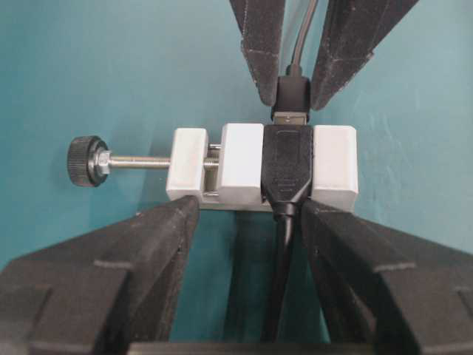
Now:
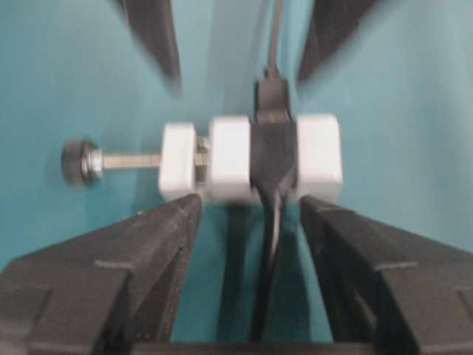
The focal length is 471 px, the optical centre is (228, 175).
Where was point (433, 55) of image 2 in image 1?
out of view
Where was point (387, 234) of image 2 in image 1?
on the gripper
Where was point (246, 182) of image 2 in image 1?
moved
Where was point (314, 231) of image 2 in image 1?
on the gripper
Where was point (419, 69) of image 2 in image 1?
out of view
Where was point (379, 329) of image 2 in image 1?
on the gripper
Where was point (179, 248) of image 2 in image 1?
on the gripper
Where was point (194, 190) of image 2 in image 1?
moved
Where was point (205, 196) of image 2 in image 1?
moved
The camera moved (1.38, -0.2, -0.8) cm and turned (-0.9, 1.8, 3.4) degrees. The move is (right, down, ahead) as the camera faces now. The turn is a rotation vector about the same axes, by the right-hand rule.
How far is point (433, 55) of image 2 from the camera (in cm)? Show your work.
In image 1: out of view, so can't triangulate
Depth ≈ 20.3 cm
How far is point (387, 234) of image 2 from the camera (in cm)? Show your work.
In image 1: it moves with the camera, so can't triangulate
Depth ≈ 11.2 cm
